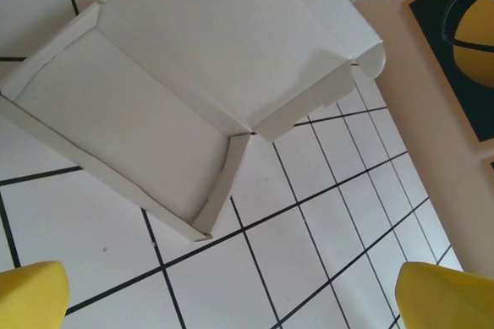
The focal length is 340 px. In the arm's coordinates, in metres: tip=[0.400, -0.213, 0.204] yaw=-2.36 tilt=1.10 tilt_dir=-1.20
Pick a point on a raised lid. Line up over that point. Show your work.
Raised lid: at (219, 31)
Spot straight below the gripper: (59, 309)
Gap right in the image ≈ 0.061 m
Gap up in the image ≈ 0.224 m
Image right, in the arm's axes = (cos(yaw), sin(yaw)) = (cos(-2.36), sin(-2.36)) = (-0.710, -0.704)
Image up, in the arm's axes = (-sin(yaw), cos(yaw)) = (0.704, -0.710)
Move = gap right * image right + gap up * image up = 0.061 * (-0.710, -0.704) + 0.224 * (0.704, -0.710) = (0.114, -0.202) m
New position = tip + move = (0.400, -0.213) + (0.114, -0.202) = (0.514, -0.415) m
Length of the move = sqrt(0.114^2 + (-0.202)^2) = 0.232 m
Lined up before moving (within 0.02 m)? 0.232 >= 0.02, so no
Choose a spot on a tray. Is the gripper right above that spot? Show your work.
Tray: at (126, 133)
Spot straight below the gripper: (59, 309)
Gap right in the image ≈ 0.023 m
Gap up in the image ≈ 0.150 m
Image right, in the arm's axes = (cos(yaw), sin(yaw)) = (cos(-2.36), sin(-2.36)) = (-0.710, -0.704)
Image up, in the arm's axes = (-sin(yaw), cos(yaw)) = (0.704, -0.710)
Move = gap right * image right + gap up * image up = 0.023 * (-0.710, -0.704) + 0.150 * (0.704, -0.710) = (0.089, -0.123) m
New position = tip + move = (0.400, -0.213) + (0.089, -0.123) = (0.489, -0.336) m
Length of the move = sqrt(0.089^2 + (-0.123)^2) = 0.152 m
Lined up (within 0.02 m)? 0.152 >= 0.02, so no
